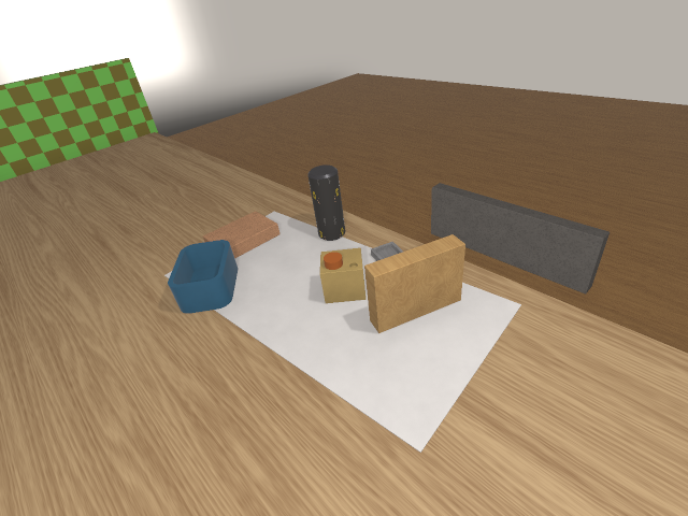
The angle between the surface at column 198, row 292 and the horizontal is 90 degrees.
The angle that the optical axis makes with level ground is 36 degrees.
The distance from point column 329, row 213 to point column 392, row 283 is 25.1 centimeters.
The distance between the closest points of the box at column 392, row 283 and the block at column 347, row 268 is 4.4 centimeters.
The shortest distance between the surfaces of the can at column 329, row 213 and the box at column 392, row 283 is 22.1 centimeters.
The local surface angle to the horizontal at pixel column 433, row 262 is 90 degrees.
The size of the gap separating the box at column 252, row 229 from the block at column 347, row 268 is 18.3 centimeters.
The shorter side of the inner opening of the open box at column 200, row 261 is 7.0 centimeters.
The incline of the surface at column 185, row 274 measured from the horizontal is 89 degrees.
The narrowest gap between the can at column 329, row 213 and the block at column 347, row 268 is 11.5 centimeters.
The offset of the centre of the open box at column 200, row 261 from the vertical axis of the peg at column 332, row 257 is 22.6 centimeters.
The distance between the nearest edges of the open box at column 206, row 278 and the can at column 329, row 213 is 16.2 centimeters.
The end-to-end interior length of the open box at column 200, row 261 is 10.5 centimeters.
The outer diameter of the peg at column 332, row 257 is 2.8 centimeters.
